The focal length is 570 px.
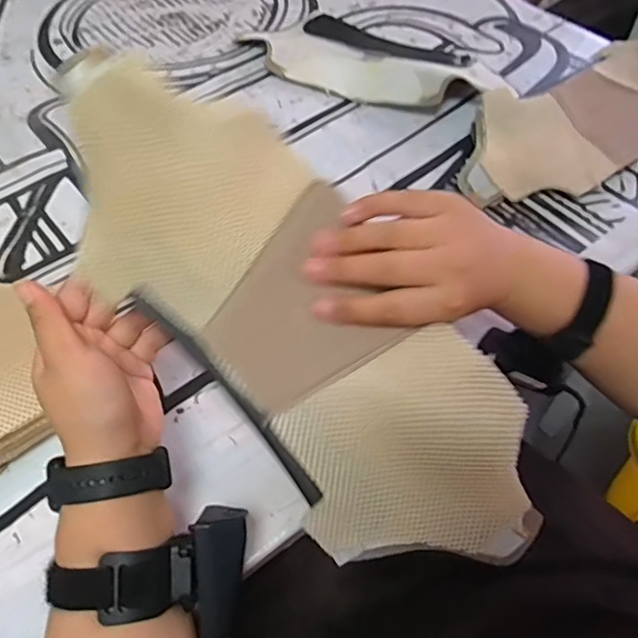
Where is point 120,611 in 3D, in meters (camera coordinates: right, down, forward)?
(-0.103, 0.152, 0.294)

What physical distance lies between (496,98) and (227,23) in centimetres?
41.8

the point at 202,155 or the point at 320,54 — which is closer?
the point at 202,155

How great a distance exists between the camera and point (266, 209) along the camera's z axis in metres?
0.33

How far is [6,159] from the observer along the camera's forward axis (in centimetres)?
63.7

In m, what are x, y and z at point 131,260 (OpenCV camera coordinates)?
(-0.108, -0.033, 0.325)

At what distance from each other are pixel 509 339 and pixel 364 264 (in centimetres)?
16.2

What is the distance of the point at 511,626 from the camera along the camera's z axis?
1.452 feet

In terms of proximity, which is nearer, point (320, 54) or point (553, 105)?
point (553, 105)

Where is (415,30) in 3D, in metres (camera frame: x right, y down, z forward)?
(0.130, -0.390, 0.764)

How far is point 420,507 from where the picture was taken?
0.34m

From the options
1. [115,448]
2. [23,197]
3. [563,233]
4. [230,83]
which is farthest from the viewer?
[230,83]

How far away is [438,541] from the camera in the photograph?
1.128 ft

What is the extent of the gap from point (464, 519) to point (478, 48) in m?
0.63

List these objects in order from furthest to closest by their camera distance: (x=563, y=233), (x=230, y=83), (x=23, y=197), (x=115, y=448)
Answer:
(x=230, y=83)
(x=23, y=197)
(x=563, y=233)
(x=115, y=448)

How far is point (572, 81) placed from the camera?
2.033ft

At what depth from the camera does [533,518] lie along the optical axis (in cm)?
34.9

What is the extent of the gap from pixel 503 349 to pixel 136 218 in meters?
0.28

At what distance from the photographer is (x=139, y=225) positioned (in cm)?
32.1

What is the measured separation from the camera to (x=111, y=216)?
1.043ft

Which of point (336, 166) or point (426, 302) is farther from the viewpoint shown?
point (336, 166)

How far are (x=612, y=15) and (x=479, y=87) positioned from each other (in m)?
1.44

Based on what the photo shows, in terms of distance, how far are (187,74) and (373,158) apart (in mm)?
289
